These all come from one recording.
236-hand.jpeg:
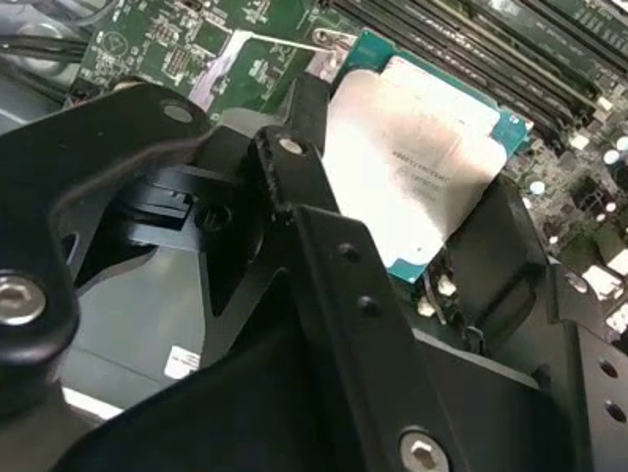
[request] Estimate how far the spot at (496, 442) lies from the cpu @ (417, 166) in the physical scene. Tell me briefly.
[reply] The cpu @ (417, 166) and the spot at (496, 442) are 75 millimeters apart.
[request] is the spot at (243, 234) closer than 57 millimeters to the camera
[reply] No
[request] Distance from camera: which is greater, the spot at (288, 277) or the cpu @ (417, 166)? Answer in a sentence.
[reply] Between the spot at (288, 277) and the cpu @ (417, 166), the more distant from the lens is the cpu @ (417, 166).
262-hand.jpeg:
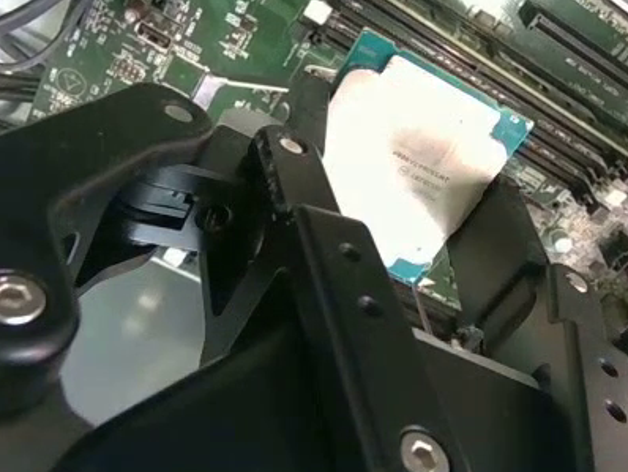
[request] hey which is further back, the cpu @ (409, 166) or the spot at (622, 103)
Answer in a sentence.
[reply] Checking the cpu @ (409, 166) against the spot at (622, 103), the farther from the camera turns out to be the spot at (622, 103).
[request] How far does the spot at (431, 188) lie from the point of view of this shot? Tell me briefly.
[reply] The spot at (431, 188) sits 145 millimeters from the camera.
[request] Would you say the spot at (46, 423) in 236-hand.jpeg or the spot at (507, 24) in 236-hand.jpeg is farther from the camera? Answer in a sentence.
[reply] Looking at the spot at (46, 423) in 236-hand.jpeg and the spot at (507, 24) in 236-hand.jpeg, the one further back is the spot at (507, 24) in 236-hand.jpeg.
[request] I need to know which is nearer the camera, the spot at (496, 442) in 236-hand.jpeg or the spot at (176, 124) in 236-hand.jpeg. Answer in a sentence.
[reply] Looking at the spot at (496, 442) in 236-hand.jpeg and the spot at (176, 124) in 236-hand.jpeg, the camera sits closer to the spot at (496, 442) in 236-hand.jpeg.
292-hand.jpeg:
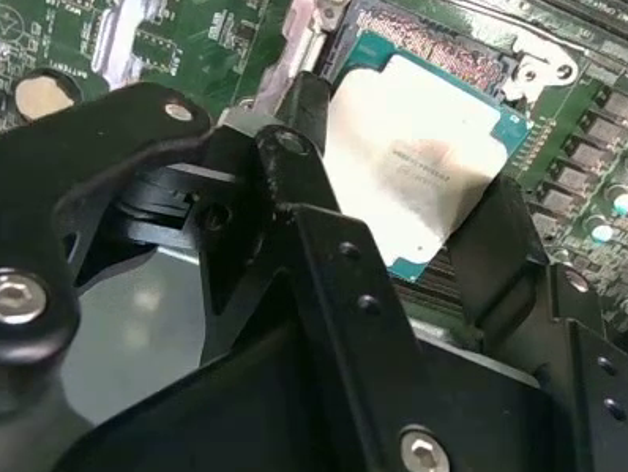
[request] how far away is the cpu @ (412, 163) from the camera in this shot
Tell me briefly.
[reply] The cpu @ (412, 163) lies at roughly 143 millimeters from the camera.
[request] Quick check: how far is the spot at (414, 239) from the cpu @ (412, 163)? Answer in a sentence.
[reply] The direct distance between the spot at (414, 239) and the cpu @ (412, 163) works out to 21 millimeters.
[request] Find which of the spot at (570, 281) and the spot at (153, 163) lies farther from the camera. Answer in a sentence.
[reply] Comparing the spot at (570, 281) with the spot at (153, 163), the object at greater depth is the spot at (570, 281).
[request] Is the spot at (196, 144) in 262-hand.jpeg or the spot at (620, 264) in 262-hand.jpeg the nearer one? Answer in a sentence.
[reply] Depth-wise, of the spot at (196, 144) in 262-hand.jpeg and the spot at (620, 264) in 262-hand.jpeg, the nearer is the spot at (196, 144) in 262-hand.jpeg.
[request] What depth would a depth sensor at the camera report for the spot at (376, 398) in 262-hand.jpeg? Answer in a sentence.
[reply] The z-distance from the camera to the spot at (376, 398) in 262-hand.jpeg is 66 millimeters.
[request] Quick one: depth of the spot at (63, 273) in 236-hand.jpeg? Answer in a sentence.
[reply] The z-distance from the camera to the spot at (63, 273) in 236-hand.jpeg is 70 millimeters.
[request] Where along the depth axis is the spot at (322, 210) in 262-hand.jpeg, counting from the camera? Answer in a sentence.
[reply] The distance between the lens and the spot at (322, 210) in 262-hand.jpeg is 93 millimeters.
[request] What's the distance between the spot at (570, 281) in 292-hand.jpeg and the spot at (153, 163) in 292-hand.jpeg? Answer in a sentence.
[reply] The real-world distance between the spot at (570, 281) in 292-hand.jpeg and the spot at (153, 163) in 292-hand.jpeg is approximately 78 millimeters.
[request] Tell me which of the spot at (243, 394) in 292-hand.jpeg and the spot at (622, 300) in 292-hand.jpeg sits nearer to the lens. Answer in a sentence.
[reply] Comparing how far the spot at (243, 394) in 292-hand.jpeg and the spot at (622, 300) in 292-hand.jpeg are from the camera, the nearer is the spot at (243, 394) in 292-hand.jpeg.
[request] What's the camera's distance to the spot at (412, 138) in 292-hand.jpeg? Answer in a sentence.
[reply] In camera coordinates, the spot at (412, 138) in 292-hand.jpeg has a depth of 140 millimeters.
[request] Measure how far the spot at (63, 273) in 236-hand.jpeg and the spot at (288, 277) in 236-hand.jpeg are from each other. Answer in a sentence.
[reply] Going straight from the spot at (63, 273) in 236-hand.jpeg to the spot at (288, 277) in 236-hand.jpeg covers 29 millimeters.
